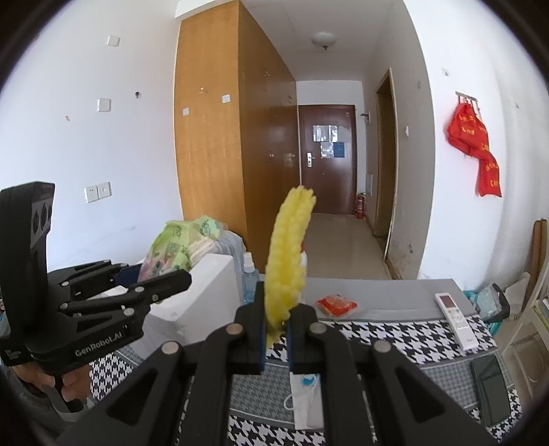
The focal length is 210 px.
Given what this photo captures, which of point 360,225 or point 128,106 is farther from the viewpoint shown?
point 360,225

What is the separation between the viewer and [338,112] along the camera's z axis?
3162 millimetres

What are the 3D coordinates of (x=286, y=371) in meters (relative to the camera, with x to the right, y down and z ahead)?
(0.020, 0.228, 0.294)

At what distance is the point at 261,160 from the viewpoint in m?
1.774

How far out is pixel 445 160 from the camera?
0.902 metres

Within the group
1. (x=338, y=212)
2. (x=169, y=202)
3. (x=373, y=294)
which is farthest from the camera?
(x=338, y=212)

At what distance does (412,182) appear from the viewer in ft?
4.395

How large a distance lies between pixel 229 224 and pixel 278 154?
1.157m

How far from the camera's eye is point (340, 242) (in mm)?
2613

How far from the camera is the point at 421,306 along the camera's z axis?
1.276 ft

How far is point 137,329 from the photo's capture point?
9.5 centimetres

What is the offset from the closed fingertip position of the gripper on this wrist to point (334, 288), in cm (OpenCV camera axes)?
(15.1, 10.4, 38.0)

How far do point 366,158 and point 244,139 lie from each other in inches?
102.59

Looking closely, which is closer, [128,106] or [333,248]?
[128,106]

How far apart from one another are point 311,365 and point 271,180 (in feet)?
6.785

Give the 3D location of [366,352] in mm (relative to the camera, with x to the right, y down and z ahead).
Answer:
(36, 46, 67)

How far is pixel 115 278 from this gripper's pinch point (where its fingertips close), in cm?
13.8

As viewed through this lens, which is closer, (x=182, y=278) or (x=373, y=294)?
(x=182, y=278)

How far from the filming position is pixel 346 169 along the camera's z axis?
350.2 centimetres

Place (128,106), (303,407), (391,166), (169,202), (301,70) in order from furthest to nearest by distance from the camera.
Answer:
(301,70) > (391,166) > (169,202) > (128,106) > (303,407)

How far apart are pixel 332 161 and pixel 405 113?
2248 millimetres

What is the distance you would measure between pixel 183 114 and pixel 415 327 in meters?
1.816

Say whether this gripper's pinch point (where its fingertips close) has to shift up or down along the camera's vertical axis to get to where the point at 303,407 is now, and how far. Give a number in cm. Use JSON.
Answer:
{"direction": "down", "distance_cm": 21.1}

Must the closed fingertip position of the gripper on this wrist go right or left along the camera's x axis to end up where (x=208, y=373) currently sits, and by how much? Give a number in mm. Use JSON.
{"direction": "left", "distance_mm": 22}

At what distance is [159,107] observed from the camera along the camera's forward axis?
1.190 m

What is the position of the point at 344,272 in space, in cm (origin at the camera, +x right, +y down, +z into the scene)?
(67.7, 37.7, 194.8)

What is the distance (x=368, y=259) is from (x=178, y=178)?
6.710 ft
